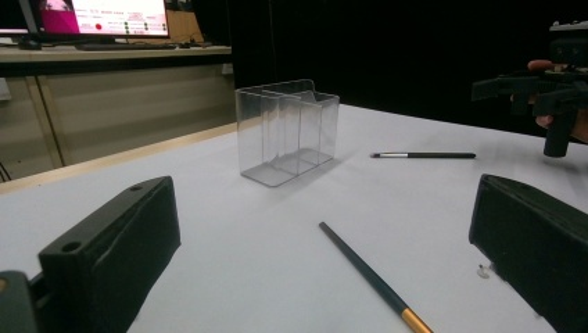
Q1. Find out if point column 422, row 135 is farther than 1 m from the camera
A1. No

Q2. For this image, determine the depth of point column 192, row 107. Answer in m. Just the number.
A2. 1.65

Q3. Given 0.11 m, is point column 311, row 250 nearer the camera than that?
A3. No

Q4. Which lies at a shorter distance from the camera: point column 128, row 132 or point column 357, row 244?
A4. point column 357, row 244

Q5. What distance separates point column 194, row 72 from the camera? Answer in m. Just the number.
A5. 1.61

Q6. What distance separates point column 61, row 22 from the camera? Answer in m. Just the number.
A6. 1.40

